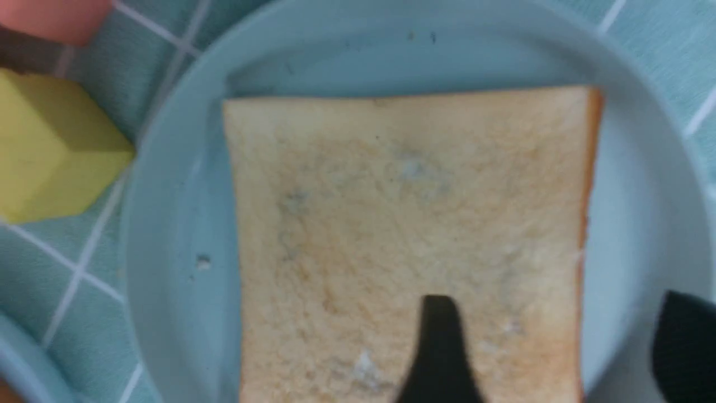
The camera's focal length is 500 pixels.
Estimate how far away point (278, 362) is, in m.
0.17
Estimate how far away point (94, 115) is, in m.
0.18
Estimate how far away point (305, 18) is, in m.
0.16
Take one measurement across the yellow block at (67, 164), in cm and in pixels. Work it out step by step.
True size ~ 4.9 cm
Edges: (67, 80), (67, 215)
Size in the image = 215 - 80 = 135 px
